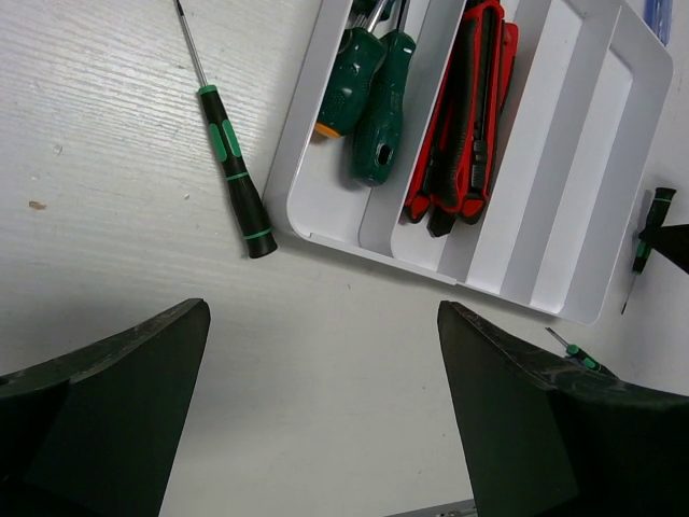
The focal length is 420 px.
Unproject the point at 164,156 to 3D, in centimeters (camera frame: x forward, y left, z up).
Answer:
(22.8, 9.3, 5.7)

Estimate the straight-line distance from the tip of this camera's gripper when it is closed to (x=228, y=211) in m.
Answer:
0.125

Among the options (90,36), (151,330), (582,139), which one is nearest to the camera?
(151,330)

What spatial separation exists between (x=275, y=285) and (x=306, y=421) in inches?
4.07

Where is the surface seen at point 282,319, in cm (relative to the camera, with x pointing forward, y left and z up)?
(27.8, 3.5, -3.7)

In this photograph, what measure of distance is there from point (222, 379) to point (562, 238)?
0.338m

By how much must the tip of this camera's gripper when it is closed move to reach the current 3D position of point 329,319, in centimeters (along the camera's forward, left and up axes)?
(14.6, -0.1, -2.3)

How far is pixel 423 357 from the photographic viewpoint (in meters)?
0.345

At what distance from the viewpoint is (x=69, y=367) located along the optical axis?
0.279ft

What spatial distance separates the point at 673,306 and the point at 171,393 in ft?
2.137

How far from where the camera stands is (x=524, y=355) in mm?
93

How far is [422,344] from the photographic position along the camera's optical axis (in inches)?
13.45

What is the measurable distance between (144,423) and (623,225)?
0.442 meters

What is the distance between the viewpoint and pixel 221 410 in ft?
0.876

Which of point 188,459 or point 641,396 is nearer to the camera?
point 641,396

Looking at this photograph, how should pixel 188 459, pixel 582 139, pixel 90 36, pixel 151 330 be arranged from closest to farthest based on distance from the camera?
pixel 151 330 < pixel 90 36 < pixel 188 459 < pixel 582 139

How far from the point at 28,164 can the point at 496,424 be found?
0.746 ft

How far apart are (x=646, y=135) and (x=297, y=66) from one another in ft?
1.159

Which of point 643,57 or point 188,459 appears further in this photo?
point 643,57

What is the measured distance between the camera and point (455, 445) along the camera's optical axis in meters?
0.382

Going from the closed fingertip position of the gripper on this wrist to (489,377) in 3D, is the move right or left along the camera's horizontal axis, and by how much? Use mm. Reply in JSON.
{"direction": "right", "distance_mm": 42}

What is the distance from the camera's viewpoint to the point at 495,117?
11.35 inches

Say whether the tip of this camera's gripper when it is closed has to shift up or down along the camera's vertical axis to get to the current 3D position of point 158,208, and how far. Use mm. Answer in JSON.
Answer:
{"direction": "up", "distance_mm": 46}

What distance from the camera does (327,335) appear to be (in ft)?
0.974

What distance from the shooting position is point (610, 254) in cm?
40.1

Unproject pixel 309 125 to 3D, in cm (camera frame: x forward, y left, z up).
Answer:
(22.1, 1.4, 7.2)

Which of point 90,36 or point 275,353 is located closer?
point 90,36
